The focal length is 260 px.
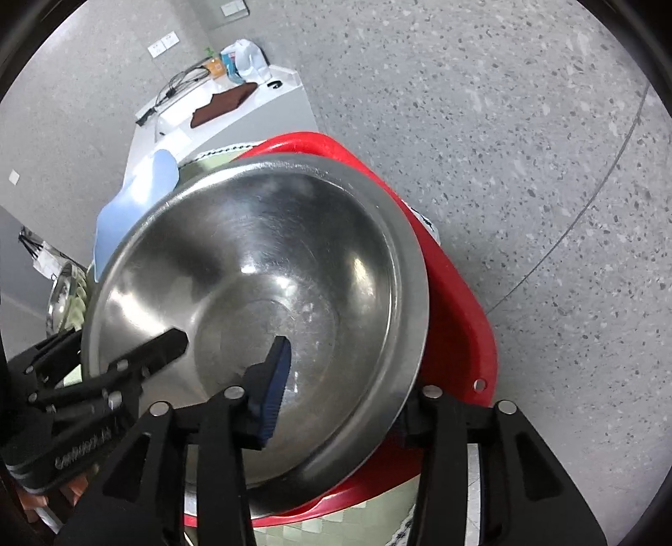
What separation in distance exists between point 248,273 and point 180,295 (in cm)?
5.3

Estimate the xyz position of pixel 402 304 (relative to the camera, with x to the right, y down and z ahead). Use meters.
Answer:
(0.025, 0.009, 0.086)

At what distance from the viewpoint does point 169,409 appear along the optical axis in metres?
0.06

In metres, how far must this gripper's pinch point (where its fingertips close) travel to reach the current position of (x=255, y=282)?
0.07

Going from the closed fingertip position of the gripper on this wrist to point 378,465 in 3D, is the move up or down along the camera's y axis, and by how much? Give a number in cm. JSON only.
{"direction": "down", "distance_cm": 3.6}

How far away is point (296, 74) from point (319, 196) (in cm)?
59.0

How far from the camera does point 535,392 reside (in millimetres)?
398

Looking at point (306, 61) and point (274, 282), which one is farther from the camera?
point (306, 61)

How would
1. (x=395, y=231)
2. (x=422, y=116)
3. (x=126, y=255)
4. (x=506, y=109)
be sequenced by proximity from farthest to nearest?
1. (x=422, y=116)
2. (x=506, y=109)
3. (x=126, y=255)
4. (x=395, y=231)

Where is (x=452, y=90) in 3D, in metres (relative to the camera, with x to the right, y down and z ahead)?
(0.138, -0.213, 0.212)

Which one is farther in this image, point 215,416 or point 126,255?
point 126,255

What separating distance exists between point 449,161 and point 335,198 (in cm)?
27.9

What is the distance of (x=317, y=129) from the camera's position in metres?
0.65

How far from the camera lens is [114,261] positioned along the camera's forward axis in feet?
0.43

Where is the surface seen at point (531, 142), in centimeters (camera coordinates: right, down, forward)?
(19.7, -13.3, 16.9)

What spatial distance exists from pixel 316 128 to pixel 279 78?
0.624 feet

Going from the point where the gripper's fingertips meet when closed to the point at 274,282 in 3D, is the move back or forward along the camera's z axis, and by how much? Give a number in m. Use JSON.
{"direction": "forward", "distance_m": 0.036}

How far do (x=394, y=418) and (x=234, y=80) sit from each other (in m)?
0.93

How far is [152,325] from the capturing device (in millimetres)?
145

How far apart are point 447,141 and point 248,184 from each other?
0.918ft

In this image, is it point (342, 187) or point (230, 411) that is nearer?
point (230, 411)

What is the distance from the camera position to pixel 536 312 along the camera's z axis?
30.8 centimetres

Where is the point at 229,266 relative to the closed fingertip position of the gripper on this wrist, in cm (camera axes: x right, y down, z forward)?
(-7.1, -4.5, 4.0)

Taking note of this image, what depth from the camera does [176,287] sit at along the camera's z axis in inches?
6.21

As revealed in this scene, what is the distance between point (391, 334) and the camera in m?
0.08

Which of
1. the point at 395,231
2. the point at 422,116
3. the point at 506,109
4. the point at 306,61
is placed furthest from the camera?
the point at 306,61

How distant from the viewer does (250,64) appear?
526 millimetres
